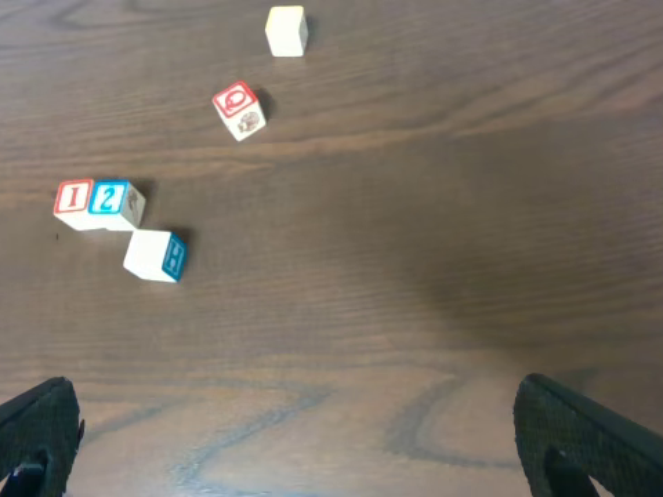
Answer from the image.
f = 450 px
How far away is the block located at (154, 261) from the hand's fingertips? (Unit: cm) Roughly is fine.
24 cm
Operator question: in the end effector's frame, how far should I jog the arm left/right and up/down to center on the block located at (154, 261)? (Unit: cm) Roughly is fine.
left by 10 cm, down by 7 cm
